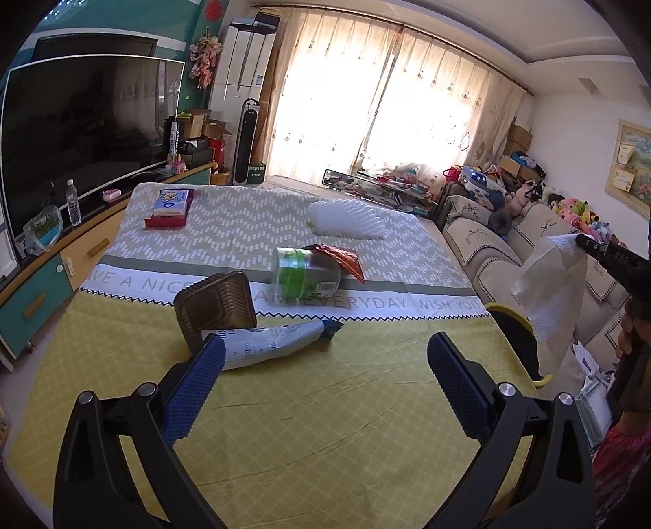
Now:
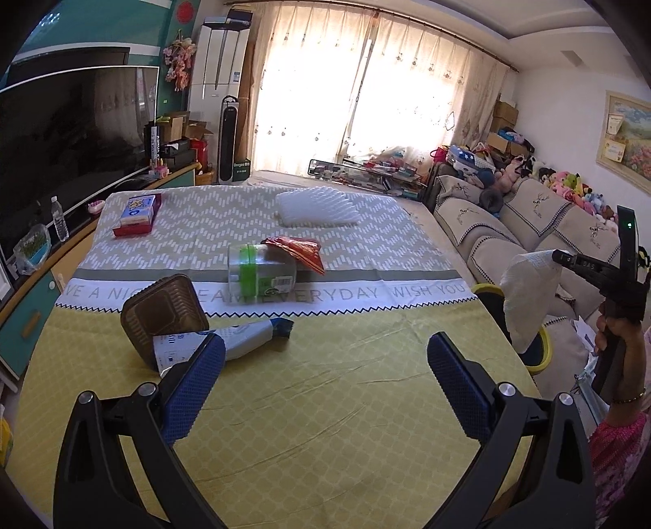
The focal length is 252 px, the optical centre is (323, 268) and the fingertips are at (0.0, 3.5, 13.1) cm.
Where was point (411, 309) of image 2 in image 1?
[434, 321]
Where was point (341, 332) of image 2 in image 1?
[377, 337]
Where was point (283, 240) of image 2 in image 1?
[329, 248]
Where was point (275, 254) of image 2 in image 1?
[321, 260]
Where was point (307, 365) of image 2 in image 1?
[349, 365]
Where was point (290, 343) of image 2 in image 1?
[332, 344]
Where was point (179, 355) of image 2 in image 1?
[232, 351]
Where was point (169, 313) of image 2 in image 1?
[216, 308]
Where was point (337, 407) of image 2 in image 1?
[376, 404]
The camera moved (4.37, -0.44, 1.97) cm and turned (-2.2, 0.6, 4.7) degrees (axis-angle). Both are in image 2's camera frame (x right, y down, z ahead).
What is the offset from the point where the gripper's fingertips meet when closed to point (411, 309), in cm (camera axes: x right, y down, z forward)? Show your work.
Match in image 1: (434, 321)
Lens distortion: too large to triangulate
Depth: about 29.8 cm
Right of the camera: about 10.9 cm
Down from the camera: about 5.1 cm
From the fingertips = (right, down, depth) - fingertips = (10.9, 5.1, 29.8) - (0.0, 3.5, 13.1) = (10.9, 1.6, 16.7) cm
If I closed now, would that point be between the fingertips? no
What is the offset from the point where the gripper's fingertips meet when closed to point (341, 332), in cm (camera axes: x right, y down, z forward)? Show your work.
Match in image 1: (377, 337)
Lens distortion: small
Corrected for the turn = (377, 337) rotated by (2.2, -0.6, -4.7) degrees = (379, 322)
Shift in x = 379 - 341 = 38 px
Pixels from centre = 379 - 323 = 56 px
Depth = (focal length * move right - pixels from centre * move ahead) / shift = (252 * 4.37 - 56 * 1.97) / 38 = (1101.24 - 110.32) / 38 = 990.92 / 38 = 26.1 cm
Right of the camera = (x - centre x) * depth / focal length = (341 - 323) * 26.1 / 252 = 1.9 cm
Down from the camera = (y - centre y) * depth / focal length = (332 - 268) * 26.1 / 252 = 6.6 cm
From the fingertips = (right, down, depth) - fingertips = (1.9, 6.6, 26.1) - (0.0, 3.5, 13.1) = (1.9, 3.1, 13.0) cm
If I closed now, would that point be between the fingertips? no
